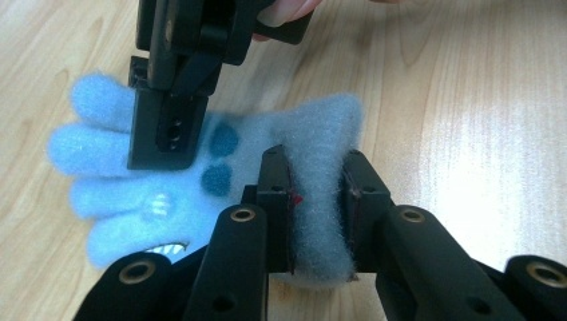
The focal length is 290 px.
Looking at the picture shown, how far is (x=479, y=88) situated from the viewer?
0.445 feet

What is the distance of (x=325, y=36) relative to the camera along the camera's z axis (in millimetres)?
167

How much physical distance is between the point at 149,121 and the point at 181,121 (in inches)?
0.46

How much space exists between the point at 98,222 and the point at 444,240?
0.14m

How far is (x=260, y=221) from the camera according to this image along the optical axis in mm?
69

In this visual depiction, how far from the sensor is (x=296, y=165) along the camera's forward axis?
91mm

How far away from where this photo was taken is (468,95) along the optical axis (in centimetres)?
13.5

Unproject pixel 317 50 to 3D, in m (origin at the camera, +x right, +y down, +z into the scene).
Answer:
(0.020, -0.062, 0.164)

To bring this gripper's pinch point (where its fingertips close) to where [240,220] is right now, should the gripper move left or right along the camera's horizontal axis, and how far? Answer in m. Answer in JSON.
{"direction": "left", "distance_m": 0.021}

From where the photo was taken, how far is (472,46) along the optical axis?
146mm

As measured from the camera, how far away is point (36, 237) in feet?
0.48

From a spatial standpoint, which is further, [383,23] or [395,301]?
[383,23]

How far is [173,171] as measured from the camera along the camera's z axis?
0.11 meters

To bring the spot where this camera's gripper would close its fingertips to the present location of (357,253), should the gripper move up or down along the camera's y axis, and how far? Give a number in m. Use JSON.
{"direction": "down", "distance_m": 0.018}

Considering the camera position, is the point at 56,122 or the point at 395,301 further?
the point at 56,122

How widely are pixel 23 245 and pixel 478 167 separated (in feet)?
0.72

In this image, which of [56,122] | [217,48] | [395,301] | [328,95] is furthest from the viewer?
[56,122]

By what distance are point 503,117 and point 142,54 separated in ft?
0.68

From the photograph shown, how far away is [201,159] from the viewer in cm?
10.8

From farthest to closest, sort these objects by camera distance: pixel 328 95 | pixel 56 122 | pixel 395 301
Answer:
pixel 56 122 > pixel 328 95 > pixel 395 301

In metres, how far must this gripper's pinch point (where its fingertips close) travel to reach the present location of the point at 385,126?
0.05

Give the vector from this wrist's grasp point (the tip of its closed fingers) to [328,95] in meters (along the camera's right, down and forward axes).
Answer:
(0.013, -0.040, 0.037)

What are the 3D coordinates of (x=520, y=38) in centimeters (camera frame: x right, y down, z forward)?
(11.9, -6.1, 14.3)

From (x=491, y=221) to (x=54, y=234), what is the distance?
0.660ft

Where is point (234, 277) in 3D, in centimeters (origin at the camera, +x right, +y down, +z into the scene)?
(-0.9, 2.1, 5.3)

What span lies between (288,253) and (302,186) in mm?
19

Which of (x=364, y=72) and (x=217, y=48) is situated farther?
(x=364, y=72)
